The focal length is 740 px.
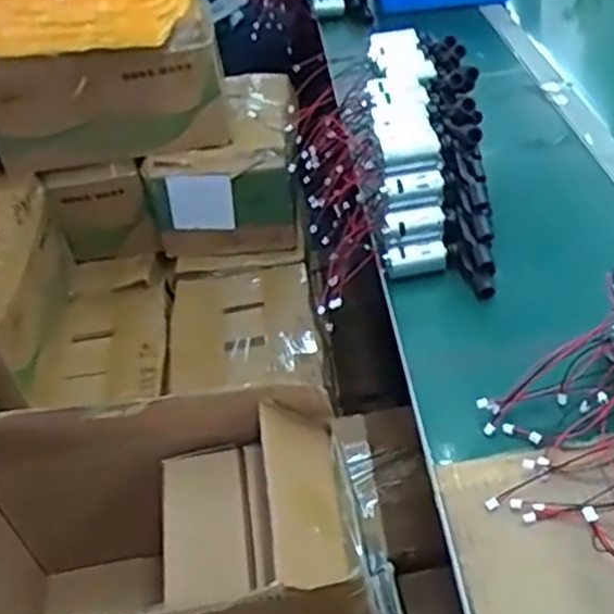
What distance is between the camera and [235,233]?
1.282 metres

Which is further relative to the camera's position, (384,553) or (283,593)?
(384,553)

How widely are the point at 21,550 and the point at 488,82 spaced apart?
2.900 feet

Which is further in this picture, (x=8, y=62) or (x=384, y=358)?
(x=384, y=358)

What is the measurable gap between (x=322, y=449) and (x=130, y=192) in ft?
2.332

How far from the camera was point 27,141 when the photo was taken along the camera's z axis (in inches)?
46.57

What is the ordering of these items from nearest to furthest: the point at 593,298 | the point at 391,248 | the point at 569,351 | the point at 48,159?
1. the point at 569,351
2. the point at 593,298
3. the point at 391,248
4. the point at 48,159

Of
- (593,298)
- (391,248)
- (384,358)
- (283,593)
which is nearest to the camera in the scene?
(283,593)

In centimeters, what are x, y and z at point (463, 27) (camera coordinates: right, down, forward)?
(27.8, -49.1, 131.5)

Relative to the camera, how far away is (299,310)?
119.6 cm

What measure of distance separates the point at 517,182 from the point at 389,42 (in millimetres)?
244

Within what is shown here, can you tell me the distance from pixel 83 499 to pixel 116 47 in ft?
2.020

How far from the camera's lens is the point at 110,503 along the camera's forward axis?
79.0cm

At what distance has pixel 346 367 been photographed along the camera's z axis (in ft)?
4.489

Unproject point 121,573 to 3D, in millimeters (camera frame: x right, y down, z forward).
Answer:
(-209, 301, 846)

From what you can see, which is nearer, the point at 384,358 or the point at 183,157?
the point at 183,157

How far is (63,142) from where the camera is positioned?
119.0 cm

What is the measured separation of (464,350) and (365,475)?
0.795ft

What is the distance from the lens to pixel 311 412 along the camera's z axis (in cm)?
69.1

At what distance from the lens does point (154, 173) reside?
3.933 feet

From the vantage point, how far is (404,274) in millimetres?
777

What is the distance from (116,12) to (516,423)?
30.79 inches

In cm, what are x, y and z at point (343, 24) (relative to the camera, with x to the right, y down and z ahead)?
(7.6, -55.2, 148.5)
